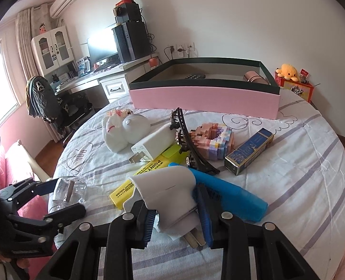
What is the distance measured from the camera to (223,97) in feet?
0.720

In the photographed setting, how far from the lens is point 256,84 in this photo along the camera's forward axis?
18.5 centimetres

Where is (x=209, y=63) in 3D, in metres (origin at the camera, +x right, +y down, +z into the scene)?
(0.107, -0.232, 0.392)

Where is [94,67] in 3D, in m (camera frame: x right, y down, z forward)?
(-1.029, -0.992, 1.591)

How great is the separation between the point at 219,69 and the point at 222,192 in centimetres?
39.2

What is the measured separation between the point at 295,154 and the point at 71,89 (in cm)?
178.5

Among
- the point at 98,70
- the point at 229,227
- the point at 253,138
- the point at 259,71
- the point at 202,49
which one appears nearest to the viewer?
the point at 229,227

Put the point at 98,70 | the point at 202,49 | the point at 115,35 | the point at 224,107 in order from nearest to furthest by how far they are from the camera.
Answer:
the point at 224,107 → the point at 115,35 → the point at 202,49 → the point at 98,70

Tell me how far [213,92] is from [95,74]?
1.333m

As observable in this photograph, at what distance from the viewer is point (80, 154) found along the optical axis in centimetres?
21.8

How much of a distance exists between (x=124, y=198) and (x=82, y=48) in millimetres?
2329

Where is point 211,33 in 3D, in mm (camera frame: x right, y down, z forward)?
(318, -924, 980)

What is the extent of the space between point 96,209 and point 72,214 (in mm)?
30

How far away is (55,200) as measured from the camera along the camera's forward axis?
0.128m

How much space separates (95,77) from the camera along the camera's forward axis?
3.503 ft

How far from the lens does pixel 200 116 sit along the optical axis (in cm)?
23.7

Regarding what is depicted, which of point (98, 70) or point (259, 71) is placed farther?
point (98, 70)

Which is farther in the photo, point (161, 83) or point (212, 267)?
point (161, 83)

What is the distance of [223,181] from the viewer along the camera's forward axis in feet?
0.381

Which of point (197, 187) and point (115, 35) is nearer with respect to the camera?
point (197, 187)

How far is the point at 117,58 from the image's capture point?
4.439ft

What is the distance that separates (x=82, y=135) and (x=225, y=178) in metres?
0.275

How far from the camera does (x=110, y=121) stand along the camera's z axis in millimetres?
191
